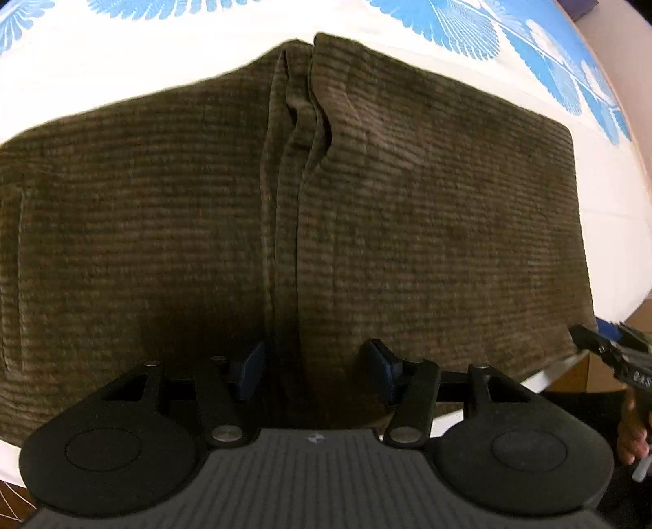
**How far from the camera would you say the spot at (x=366, y=212) is? (in meters)**
0.164 m

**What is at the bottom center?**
A black robotic gripper.

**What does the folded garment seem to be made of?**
It seems to be made of a ribbed fabric like corduroy.

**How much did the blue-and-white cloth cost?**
The photo can't tell me what it cost.

**Distance between the spot at (x=366, y=212) and the spot at (x=524, y=196) please
(in meters)**
0.156 m

**Range to the spot at (x=420, y=290)? (in meters)**
0.175 m

